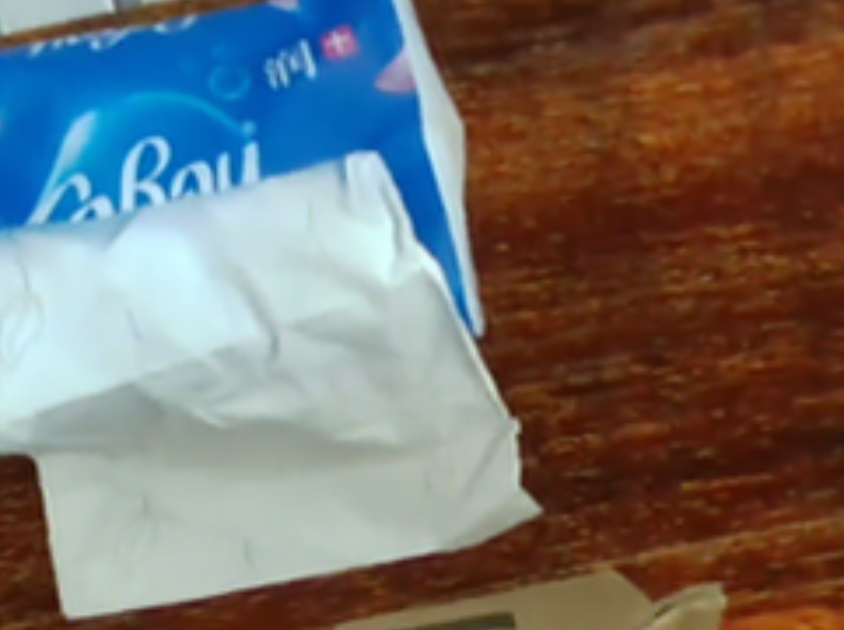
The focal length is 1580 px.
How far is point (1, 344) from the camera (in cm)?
39.2
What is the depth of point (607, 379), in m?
0.435
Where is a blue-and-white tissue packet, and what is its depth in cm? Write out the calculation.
Location: (173, 355)
Edge pixels: (138, 30), (245, 587)
Span in pixels = √((245 - 138)² + (587 - 30)²) = 567 px
Physical span ≈ 15.0 cm
Distance = focal length × physical span / span in pixels = 1580 × 15.0 / 567 = 41.8 cm
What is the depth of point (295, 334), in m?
0.388
